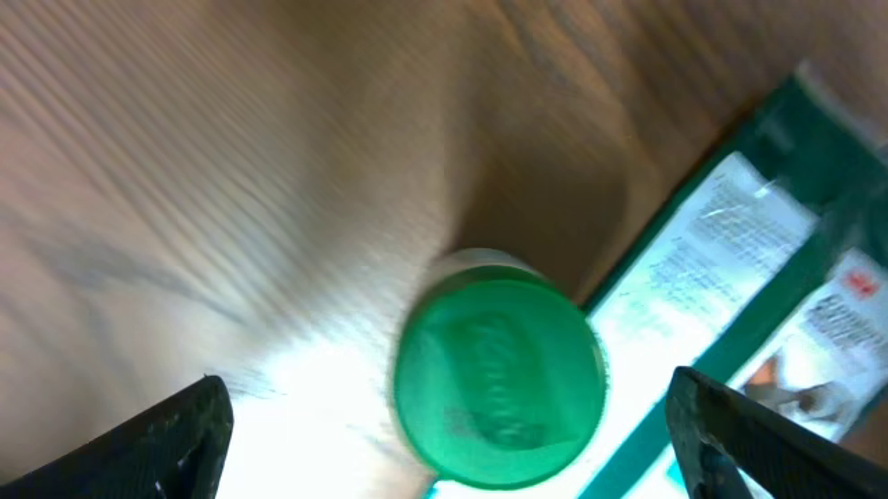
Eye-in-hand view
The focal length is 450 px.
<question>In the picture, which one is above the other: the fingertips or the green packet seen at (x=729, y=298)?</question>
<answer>the green packet seen at (x=729, y=298)</answer>
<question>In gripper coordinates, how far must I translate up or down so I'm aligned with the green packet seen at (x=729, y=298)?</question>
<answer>down by 32 mm</answer>
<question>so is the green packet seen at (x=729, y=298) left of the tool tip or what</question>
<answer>nope</answer>
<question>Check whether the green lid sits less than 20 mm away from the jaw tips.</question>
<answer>nope</answer>
